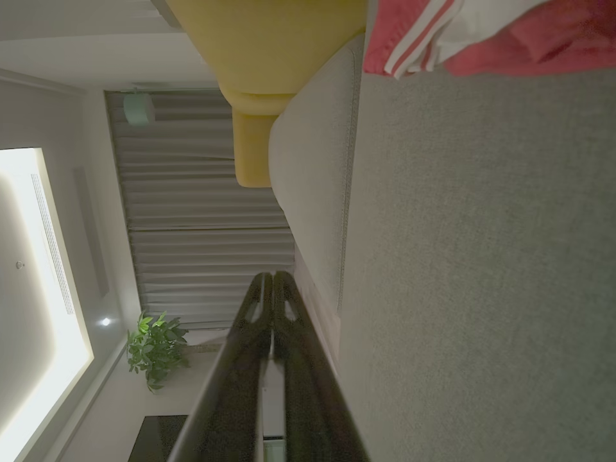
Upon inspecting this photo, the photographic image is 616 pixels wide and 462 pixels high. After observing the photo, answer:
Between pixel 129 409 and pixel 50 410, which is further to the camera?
pixel 129 409

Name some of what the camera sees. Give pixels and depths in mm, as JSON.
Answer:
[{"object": "garment", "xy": [506, 32], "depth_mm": 121}]

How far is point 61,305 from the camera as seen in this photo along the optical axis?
279.3 cm

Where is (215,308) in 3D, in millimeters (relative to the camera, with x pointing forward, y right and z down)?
(3941, -1198, 1010)

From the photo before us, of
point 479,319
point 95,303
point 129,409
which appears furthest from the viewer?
point 95,303

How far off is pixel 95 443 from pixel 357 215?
128.81 inches

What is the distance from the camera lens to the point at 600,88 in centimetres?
12.4

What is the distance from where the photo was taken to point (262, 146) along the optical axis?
106.53 inches

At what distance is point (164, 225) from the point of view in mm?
3549

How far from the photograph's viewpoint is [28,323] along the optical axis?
240.1 cm

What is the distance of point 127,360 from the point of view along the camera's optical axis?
3367 mm

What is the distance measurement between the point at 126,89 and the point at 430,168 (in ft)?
12.357

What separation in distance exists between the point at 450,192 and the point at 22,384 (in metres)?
3.483

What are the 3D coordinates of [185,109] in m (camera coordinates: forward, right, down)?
(3.294, -1.287, -1.275)

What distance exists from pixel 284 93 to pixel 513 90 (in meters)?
1.435

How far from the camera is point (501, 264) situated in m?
0.164

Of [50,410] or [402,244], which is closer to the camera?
[402,244]

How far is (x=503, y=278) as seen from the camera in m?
0.162
